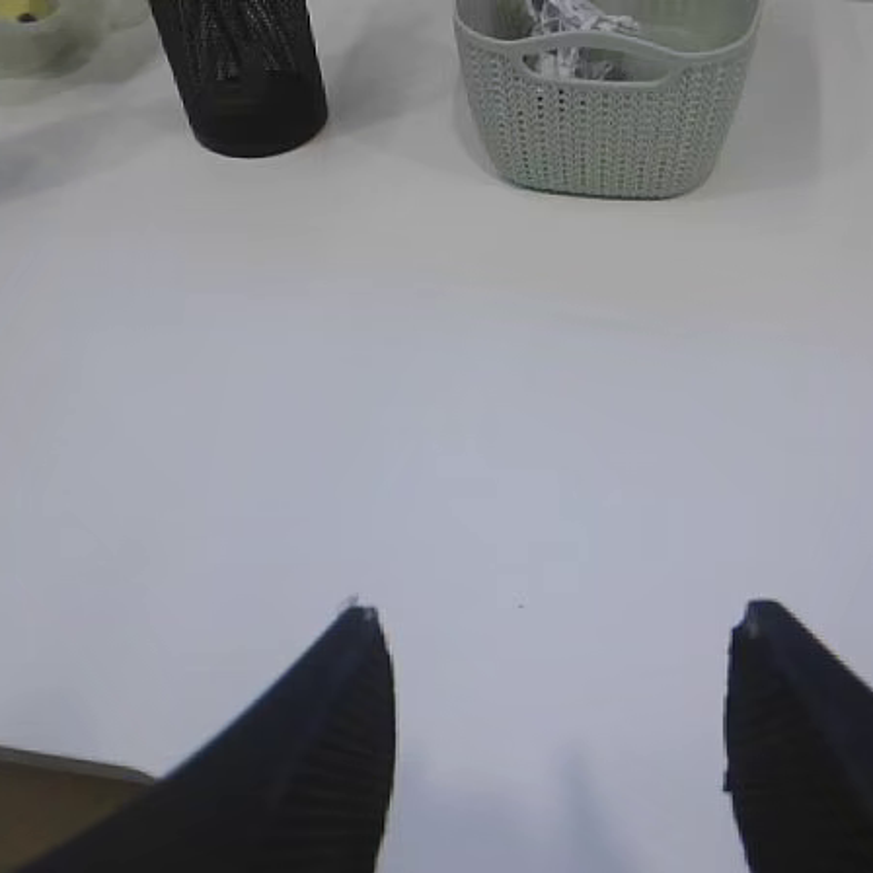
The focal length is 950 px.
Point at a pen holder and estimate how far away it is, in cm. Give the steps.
Location: (238, 76)
Opposite edges: (178, 85), (316, 56)
Size in the image = √((316 − 178)² + (85 − 56)²) = 141 px
Real size ≈ 7.4 cm
Distance = focal length × real size / size in the image = 950 × 7.4 / 141 = 49.9 cm
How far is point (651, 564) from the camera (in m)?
0.378
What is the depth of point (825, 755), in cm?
8.4
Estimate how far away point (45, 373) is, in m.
0.442
